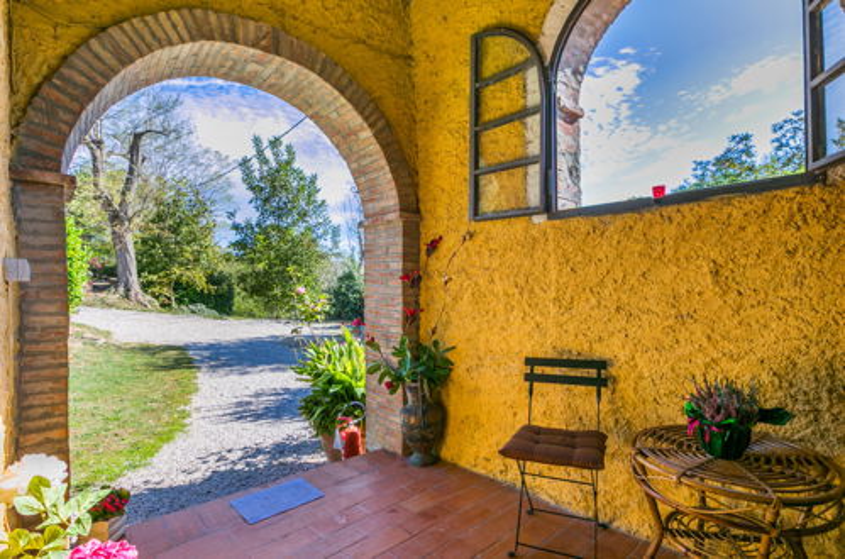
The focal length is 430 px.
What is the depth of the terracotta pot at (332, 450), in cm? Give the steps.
Edge pixels: (323, 434), (336, 461)
True span ≈ 28.9 cm
Span in the image = √((336 - 323)² + (461 - 434)²) = 30 px
Distance = focal length · true span / span in the image = 430 · 28.9 / 30 = 414.2 cm
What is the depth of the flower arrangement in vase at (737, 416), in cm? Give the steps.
Edge pixels: (683, 414), (792, 414)
True span ≈ 38.7 cm
Span in the image = 792 - 683 = 109 px
Distance = focal length · true span / span in the image = 430 · 38.7 / 109 = 152.7 cm
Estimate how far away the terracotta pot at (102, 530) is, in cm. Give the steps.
Edge pixels: (79, 538), (125, 527)
True span ≈ 22.1 cm
Span in the image = √((125 - 79)² + (538 - 527)²) = 47 px
Distance = focal length · true span / span in the image = 430 · 22.1 / 47 = 202.2 cm
